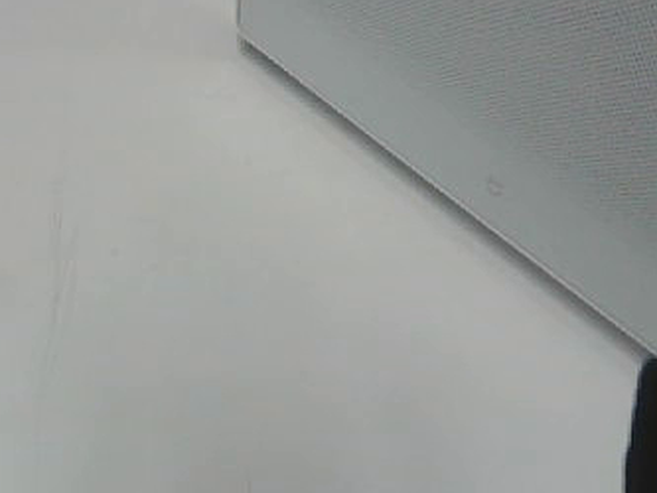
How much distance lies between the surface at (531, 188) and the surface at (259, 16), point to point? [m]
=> 0.178 meters
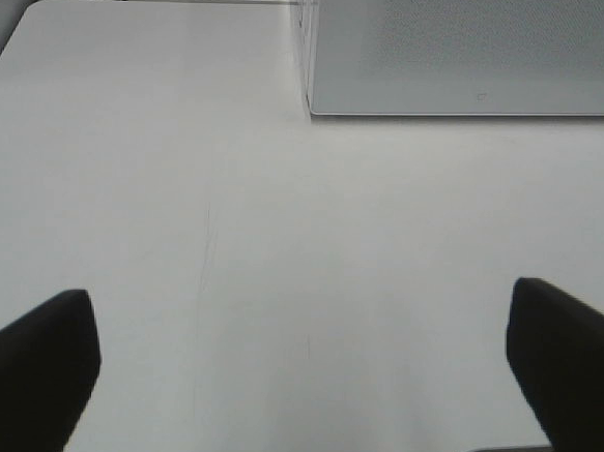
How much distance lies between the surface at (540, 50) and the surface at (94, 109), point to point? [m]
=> 0.446 meters
